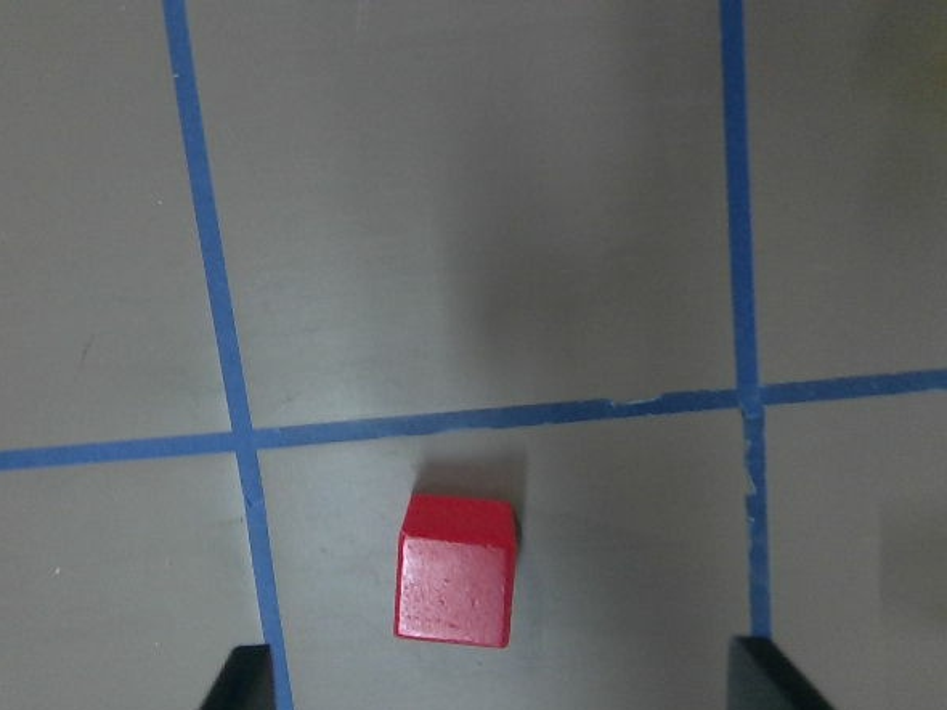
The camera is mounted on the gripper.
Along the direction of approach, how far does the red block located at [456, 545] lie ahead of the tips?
Around 14.3 cm forward.
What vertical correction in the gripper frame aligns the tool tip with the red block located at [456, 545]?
Shift 2.3 cm down.
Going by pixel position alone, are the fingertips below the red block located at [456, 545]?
Yes.
